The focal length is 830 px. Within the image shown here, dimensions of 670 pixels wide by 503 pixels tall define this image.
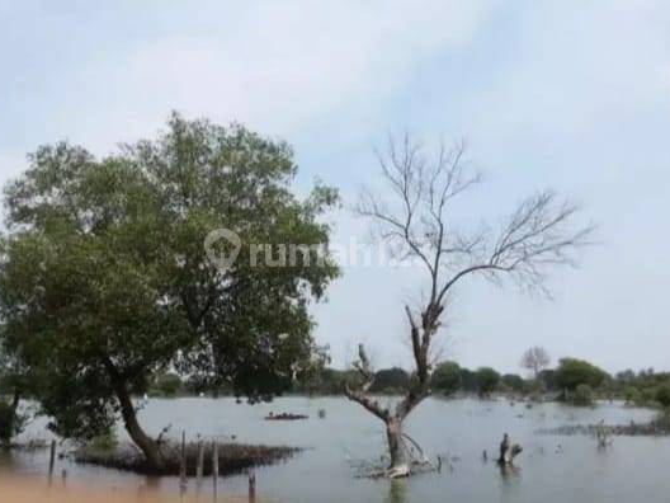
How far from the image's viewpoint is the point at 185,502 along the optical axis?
72.7 ft

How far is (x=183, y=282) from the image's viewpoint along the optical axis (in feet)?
84.3

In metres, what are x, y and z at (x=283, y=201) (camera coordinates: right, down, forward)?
(-1.69, -1.65, 27.22)

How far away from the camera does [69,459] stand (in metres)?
33.5

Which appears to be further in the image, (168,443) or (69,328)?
(168,443)

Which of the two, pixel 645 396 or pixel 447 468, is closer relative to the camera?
pixel 447 468

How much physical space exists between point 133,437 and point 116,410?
3.76 feet

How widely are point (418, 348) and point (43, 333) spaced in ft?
41.3

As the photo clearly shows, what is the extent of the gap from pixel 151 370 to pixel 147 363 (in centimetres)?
146

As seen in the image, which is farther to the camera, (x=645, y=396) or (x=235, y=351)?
(x=645, y=396)

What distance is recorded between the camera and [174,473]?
2831 cm

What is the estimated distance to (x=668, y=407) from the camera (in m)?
69.5

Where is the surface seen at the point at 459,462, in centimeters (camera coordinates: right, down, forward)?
(484, 818, 3216)

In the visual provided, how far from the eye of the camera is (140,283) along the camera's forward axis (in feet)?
79.9

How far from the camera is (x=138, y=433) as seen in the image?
2833 cm

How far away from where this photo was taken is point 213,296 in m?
26.7

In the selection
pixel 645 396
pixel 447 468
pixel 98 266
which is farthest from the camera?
pixel 645 396

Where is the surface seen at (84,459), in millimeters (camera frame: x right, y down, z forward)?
(-9934, 8222, 32634)

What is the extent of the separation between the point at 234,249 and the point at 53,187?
840 centimetres

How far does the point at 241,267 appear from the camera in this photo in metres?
25.7

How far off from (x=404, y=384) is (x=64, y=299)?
45.4ft

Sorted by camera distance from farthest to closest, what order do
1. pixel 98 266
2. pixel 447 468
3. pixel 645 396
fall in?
1. pixel 645 396
2. pixel 447 468
3. pixel 98 266

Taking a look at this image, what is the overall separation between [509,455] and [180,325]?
1402 centimetres
